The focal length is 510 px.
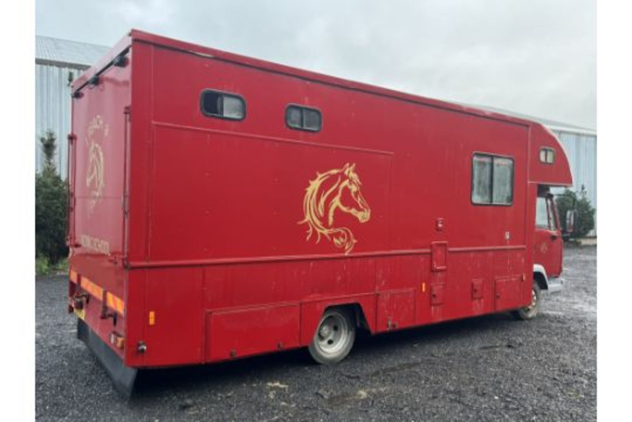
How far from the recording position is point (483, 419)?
4.24 metres

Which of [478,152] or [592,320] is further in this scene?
[592,320]

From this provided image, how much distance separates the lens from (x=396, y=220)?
5.90 m

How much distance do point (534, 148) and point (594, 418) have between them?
426 centimetres

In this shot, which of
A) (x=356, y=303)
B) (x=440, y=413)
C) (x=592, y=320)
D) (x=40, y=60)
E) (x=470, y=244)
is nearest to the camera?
(x=440, y=413)

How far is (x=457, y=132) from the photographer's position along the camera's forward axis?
6.50 m

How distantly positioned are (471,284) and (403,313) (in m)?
1.30

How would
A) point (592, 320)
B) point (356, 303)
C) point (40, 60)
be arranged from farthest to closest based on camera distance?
point (40, 60) → point (592, 320) → point (356, 303)

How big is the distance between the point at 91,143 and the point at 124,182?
1.29 m

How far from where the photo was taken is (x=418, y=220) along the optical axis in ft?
20.1

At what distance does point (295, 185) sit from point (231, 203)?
0.71 metres

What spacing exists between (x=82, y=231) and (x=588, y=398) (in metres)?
5.25

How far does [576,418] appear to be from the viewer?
4.36 m

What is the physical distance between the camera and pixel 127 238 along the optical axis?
161 inches

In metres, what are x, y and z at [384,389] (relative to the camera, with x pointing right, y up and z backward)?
(0.64, -1.68, -4.86)

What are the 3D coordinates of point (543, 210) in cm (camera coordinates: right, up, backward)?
(362, 0, -818)

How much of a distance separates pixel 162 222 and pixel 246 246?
0.82 meters

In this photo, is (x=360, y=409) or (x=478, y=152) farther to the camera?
(x=478, y=152)

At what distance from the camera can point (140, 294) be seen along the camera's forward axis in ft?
13.6

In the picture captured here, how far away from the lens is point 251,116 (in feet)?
15.6

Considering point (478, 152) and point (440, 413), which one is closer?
point (440, 413)

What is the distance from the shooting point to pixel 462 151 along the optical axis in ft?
21.6

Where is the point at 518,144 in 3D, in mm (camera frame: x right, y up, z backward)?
(2883, 947, -7316)
